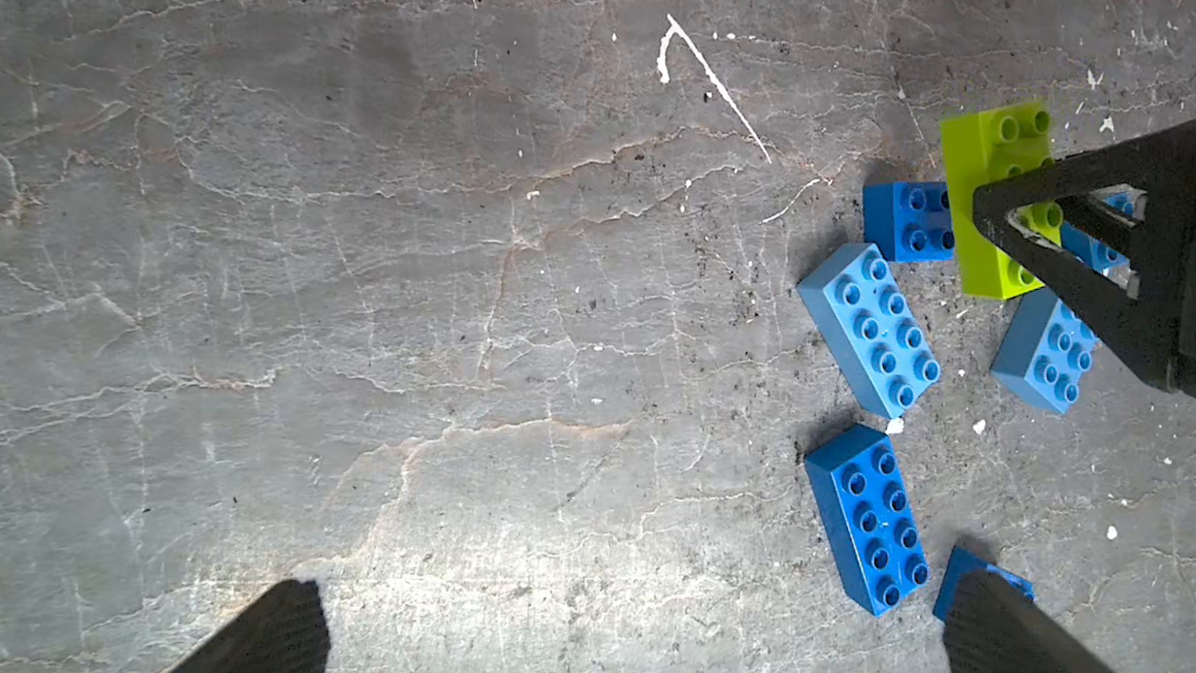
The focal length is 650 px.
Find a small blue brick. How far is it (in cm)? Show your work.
Pixel: (853, 469)
Opposite edges: (826, 533), (908, 507)
Size in pixels = sqrt((908 - 826)^2 + (533 - 507)^2) = 86 px
Real size: about 3.5 cm
Distance = focal length * real size / size in pixels = 650 * 3.5 / 86 = 26.5 cm
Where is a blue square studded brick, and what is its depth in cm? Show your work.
Pixel: (904, 208)
Opposite edges: (906, 182), (911, 262)
Size in pixels = sqrt((911 - 906)^2 + (262 - 182)^2) = 80 px
Real size: about 3.1 cm
Distance = focal length * real size / size in pixels = 650 * 3.1 / 80 = 25.2 cm
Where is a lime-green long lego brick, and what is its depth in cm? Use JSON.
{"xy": [995, 143], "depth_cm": 22.8}
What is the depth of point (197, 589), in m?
0.201
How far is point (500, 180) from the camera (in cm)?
23.3
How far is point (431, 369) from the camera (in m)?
0.225
